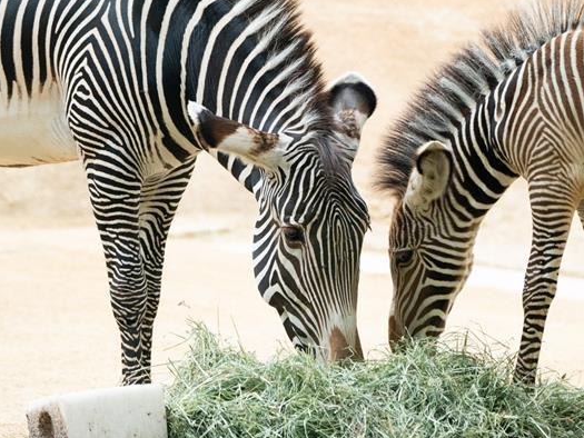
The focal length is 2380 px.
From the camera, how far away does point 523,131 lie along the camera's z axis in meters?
11.8

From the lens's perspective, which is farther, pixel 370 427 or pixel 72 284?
pixel 72 284

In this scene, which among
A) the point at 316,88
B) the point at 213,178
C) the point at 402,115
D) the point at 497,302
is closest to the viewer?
the point at 316,88

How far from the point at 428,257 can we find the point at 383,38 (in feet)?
62.8

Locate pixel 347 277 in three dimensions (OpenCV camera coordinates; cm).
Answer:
(23, 24, 981)

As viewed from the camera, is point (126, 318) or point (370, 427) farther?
point (126, 318)

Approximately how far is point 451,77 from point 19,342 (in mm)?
8729

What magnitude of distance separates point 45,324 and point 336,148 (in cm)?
1249

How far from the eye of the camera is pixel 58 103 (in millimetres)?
11781

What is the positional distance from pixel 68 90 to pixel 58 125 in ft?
1.70

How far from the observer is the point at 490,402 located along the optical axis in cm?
960

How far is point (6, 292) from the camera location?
24252 mm

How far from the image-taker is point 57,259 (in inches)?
1067

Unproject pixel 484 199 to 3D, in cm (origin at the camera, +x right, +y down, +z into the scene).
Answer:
(101, -10, 1250)

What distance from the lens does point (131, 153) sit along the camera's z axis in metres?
11.2

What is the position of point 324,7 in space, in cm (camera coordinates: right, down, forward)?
(43, -282, 3163)

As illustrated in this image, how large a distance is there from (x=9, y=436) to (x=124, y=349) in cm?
211

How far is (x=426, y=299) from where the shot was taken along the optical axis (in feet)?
40.8

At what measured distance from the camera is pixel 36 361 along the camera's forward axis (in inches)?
755

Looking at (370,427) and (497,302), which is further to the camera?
(497,302)

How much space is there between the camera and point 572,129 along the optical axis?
11.5 metres

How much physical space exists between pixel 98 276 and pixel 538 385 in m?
16.0

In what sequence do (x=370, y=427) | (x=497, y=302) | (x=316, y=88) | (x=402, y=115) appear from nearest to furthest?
1. (x=370, y=427)
2. (x=316, y=88)
3. (x=402, y=115)
4. (x=497, y=302)
